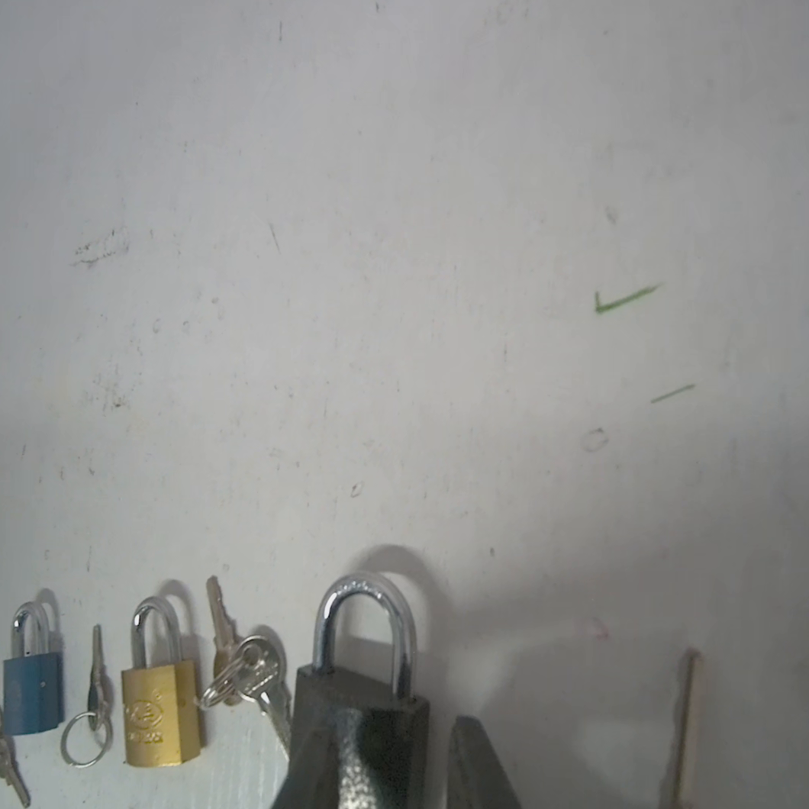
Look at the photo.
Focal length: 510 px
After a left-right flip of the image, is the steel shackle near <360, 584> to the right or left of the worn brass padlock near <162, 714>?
left
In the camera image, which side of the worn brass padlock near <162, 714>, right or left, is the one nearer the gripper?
right
